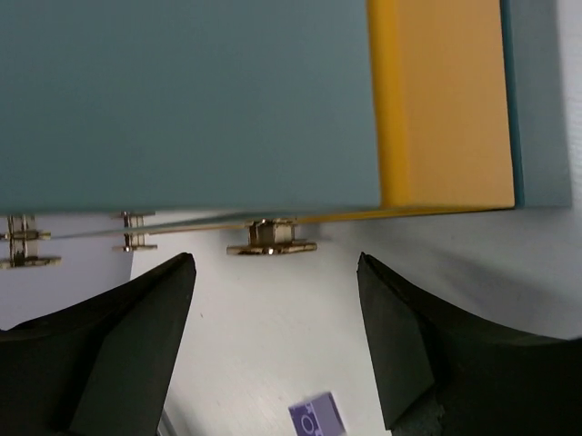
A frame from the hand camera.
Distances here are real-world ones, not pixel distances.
**Give me the direct distance from point [94, 293] to point [265, 322].**
46.5 centimeters

**Is point [265, 322] nearer to the point the photo was taken from than point [470, 264]?**
No

**What's the z-distance of point [259, 302] from the camera?**
35.4 centimeters

**Okay, point [235, 347] versus point [94, 293]: which one's closer to the camera?**
Point [235, 347]

**I'm trying to figure out if point [392, 256] or point [316, 262] is closer to the camera. Which?**
Point [392, 256]

**Report the point-to-point distance between point [235, 347] and point [392, 256].**
22.5 centimeters

